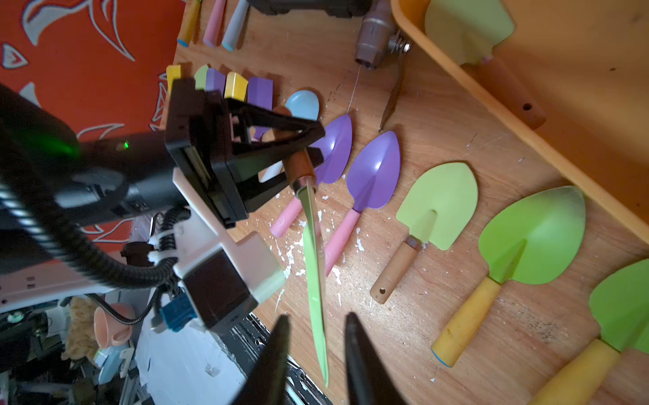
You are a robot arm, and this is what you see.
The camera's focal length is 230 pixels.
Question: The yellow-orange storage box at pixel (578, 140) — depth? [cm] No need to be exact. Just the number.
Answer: 22

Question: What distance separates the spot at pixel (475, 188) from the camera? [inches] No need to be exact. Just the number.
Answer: 10

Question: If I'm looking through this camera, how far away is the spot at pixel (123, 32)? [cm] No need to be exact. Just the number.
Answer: 55

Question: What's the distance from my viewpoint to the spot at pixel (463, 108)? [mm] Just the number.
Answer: 272

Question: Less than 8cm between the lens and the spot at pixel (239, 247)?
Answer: no

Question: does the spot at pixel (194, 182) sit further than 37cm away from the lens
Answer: no

